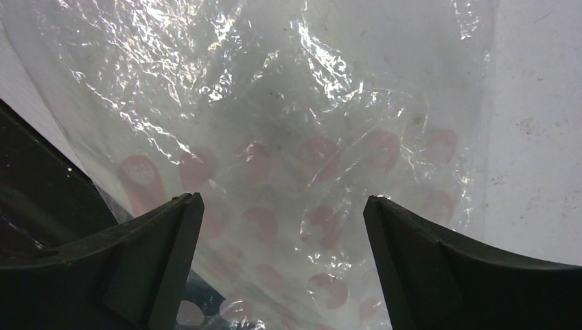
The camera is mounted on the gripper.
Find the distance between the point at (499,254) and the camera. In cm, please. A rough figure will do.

7 cm.

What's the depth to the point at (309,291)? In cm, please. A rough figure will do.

24 cm.

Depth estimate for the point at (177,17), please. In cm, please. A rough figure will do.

16 cm.

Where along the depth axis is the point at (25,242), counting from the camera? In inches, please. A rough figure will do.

8 in.

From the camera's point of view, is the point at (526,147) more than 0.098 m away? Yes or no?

Yes.

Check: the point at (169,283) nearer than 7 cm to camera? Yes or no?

No.

